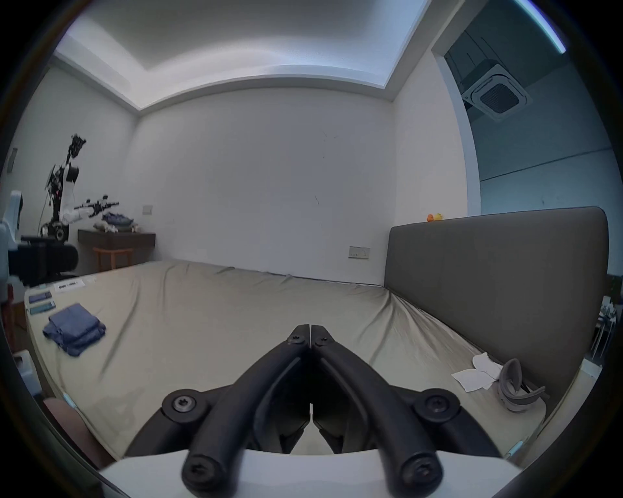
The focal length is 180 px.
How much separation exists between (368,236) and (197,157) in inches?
68.99

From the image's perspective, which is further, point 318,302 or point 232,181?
point 232,181

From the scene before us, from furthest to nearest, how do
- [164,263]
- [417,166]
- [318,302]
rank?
[164,263] > [417,166] > [318,302]

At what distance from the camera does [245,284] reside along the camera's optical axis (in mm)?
1108

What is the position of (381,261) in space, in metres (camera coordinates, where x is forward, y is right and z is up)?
(1.501, 0.594, -0.103)

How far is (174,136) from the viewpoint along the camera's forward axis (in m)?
1.391

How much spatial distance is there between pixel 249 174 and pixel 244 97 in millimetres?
933

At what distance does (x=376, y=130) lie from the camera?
56.27 inches

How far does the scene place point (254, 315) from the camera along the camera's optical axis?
0.700m

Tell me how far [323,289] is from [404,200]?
941mm

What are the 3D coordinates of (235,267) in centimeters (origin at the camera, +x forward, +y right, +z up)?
(149.7, -65.1, -15.4)

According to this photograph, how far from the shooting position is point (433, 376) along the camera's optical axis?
1.161 ft

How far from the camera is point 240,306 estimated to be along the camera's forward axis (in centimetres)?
76.4

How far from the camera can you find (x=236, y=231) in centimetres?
147.4

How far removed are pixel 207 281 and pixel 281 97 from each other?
177.2cm

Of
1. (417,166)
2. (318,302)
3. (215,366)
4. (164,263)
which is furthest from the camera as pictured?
(164,263)

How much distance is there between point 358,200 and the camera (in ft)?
4.826

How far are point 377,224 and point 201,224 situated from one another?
5.086ft

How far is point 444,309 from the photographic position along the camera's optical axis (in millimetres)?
683

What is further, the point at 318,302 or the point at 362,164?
the point at 362,164

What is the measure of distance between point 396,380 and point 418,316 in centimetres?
53.3

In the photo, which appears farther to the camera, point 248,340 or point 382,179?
point 382,179

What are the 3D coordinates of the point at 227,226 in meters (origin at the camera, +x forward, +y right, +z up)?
(1.471, -0.719, 0.200)
